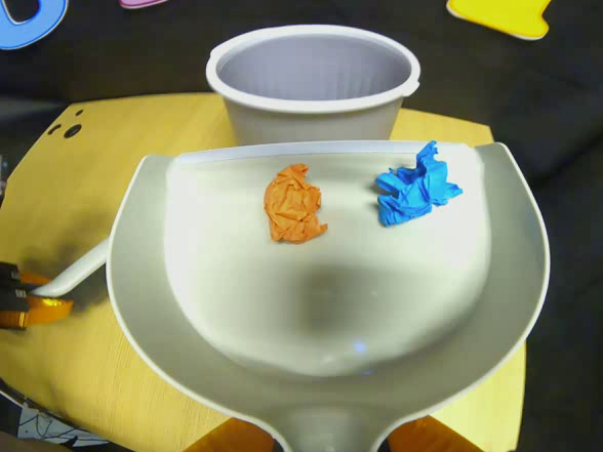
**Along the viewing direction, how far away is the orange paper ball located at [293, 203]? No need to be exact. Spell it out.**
one hundred seventy-eight millimetres

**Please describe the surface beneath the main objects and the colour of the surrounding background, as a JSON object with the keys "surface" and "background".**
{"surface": "yellowish wooden tabletop", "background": "black"}

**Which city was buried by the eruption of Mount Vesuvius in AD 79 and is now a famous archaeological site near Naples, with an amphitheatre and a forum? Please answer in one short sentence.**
The city was Pompeii.

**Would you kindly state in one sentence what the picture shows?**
The picture shows a pale dustpan carrying an orange and a blue piece of crumpled paper in front of a whitish bin on a table.

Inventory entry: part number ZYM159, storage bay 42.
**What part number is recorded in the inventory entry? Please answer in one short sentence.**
The recorded part number is ZYM159.

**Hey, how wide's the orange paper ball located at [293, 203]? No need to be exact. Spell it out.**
thirty-three millimetres

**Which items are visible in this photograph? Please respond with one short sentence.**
The view includes a dustpan, two crumpled pieces of paper, a bin, and some colourful flat shapes.

